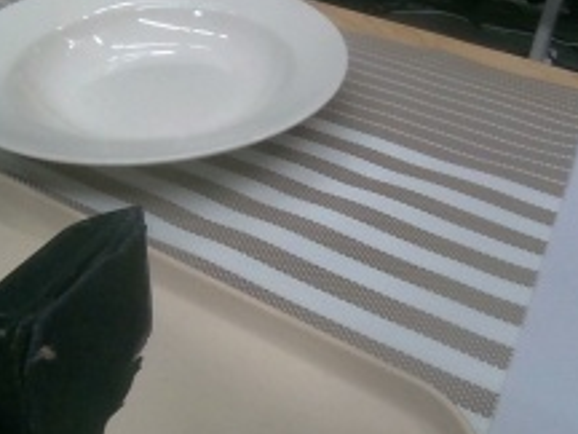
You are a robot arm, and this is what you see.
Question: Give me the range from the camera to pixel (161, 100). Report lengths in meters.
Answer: Around 0.337m.

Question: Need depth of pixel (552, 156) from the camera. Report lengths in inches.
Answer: Around 12.3in.

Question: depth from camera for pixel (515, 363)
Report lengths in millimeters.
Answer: Around 216mm.

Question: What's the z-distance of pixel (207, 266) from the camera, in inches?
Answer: Around 9.9in.

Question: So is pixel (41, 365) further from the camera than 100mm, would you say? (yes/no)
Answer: No.

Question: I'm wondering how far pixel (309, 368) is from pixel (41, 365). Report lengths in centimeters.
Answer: Around 15.5cm.

